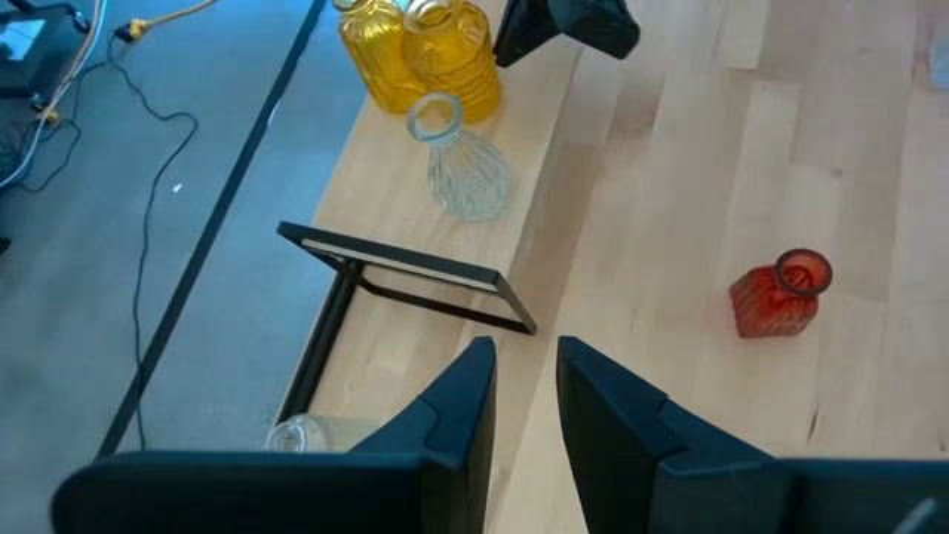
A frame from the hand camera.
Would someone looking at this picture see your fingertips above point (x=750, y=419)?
yes
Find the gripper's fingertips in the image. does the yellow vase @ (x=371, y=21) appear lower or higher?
higher
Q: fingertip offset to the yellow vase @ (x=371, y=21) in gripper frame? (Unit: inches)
left: 3.8 inches, up: 4.4 inches, forward: 12.7 inches
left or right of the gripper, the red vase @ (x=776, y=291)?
right
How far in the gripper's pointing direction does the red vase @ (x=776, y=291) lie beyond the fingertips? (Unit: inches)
about 10.1 inches
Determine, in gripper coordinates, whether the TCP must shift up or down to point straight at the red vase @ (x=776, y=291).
down
